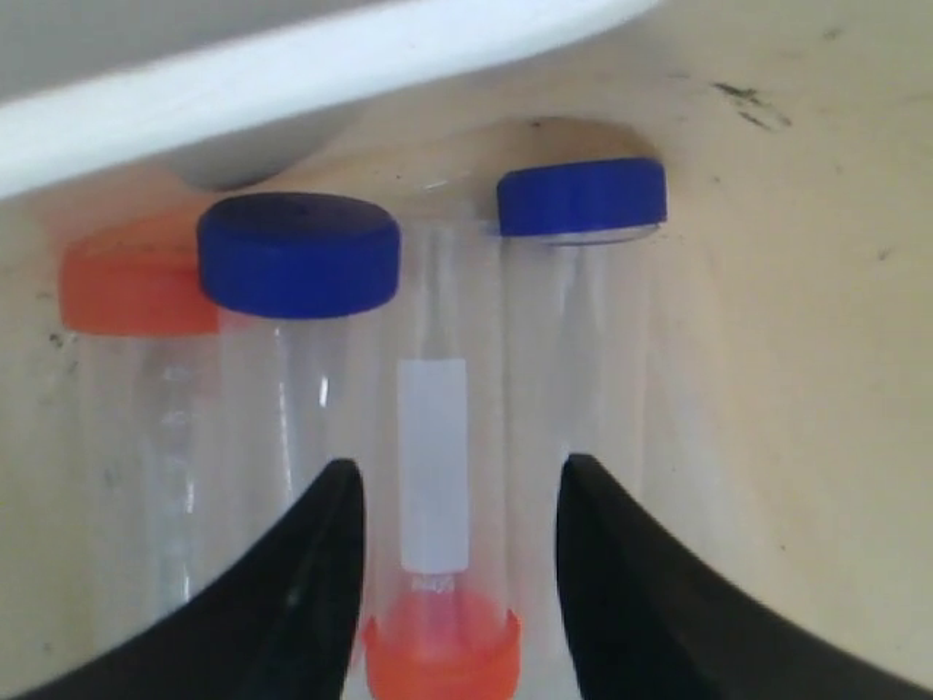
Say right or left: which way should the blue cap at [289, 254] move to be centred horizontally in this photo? Right
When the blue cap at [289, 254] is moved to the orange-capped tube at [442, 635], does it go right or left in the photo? Right
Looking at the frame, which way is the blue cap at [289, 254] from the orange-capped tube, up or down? Up
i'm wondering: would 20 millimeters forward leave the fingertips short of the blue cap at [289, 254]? No
